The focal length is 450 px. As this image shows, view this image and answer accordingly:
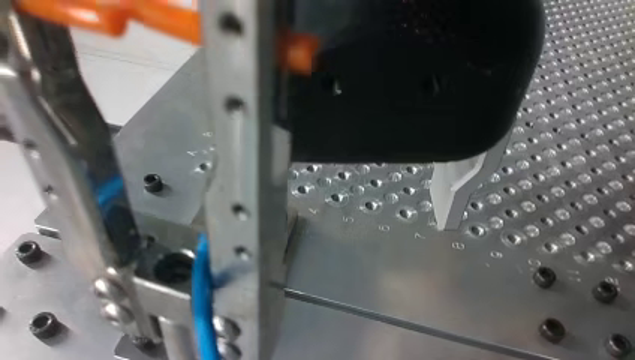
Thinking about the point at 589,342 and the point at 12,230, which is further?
the point at 12,230

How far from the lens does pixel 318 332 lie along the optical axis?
201 mm

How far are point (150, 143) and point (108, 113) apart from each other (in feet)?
4.29

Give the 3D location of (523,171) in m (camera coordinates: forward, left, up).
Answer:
(0.297, -0.131, 0.012)

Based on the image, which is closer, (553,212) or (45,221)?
(45,221)

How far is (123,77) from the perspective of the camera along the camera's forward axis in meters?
1.59

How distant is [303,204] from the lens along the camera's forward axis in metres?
0.26

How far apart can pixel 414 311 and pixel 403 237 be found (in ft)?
0.15

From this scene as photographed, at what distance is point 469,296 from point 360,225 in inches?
2.58

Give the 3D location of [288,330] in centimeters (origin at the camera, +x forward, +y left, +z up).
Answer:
(20.0, 1.5, -6.2)

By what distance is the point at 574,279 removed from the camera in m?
0.24

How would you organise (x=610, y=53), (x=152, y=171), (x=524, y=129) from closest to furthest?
(x=152, y=171) → (x=524, y=129) → (x=610, y=53)

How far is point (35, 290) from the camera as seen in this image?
202 millimetres

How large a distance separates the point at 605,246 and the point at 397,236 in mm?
118

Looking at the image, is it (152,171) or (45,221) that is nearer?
(45,221)

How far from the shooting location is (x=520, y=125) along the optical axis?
0.34 m

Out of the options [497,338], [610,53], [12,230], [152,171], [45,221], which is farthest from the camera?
[12,230]

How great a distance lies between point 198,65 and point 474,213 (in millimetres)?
230

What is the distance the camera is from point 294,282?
21.8 centimetres

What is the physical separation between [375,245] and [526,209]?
0.10m

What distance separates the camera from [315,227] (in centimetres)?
24.4

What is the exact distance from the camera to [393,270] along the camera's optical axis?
229mm

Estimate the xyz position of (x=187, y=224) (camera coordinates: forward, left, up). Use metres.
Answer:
(0.236, 0.069, -0.018)
